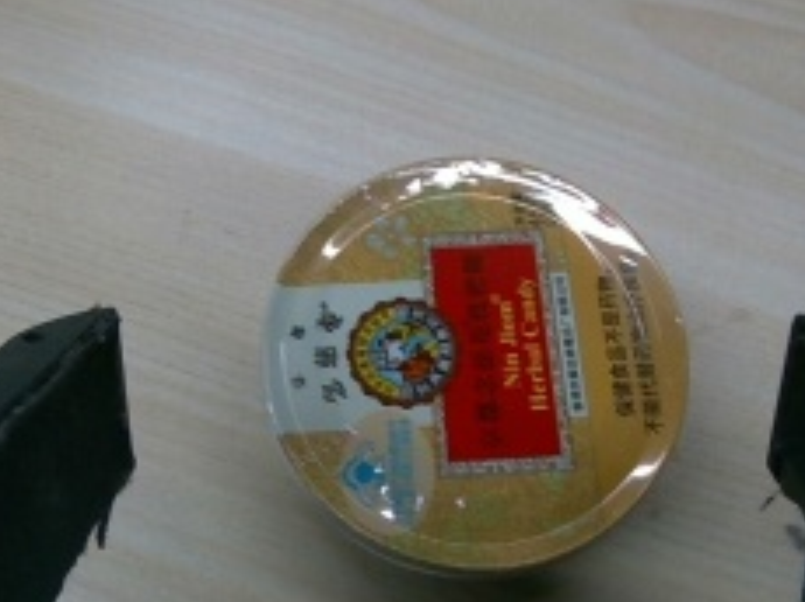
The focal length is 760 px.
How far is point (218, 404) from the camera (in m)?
0.145
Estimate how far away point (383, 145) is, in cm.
16.4
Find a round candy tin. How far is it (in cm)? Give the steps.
Pixel: (477, 362)
Edge pixels: (326, 216), (623, 513)
Apparent span = sqrt((623 - 326)**2 + (513 - 216)**2) = 420 px
Real span ~ 6.8 cm
Distance from the camera = focal length * real span / apparent span = 760 * 6.8 / 420 = 12.3 cm
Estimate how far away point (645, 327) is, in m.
0.125
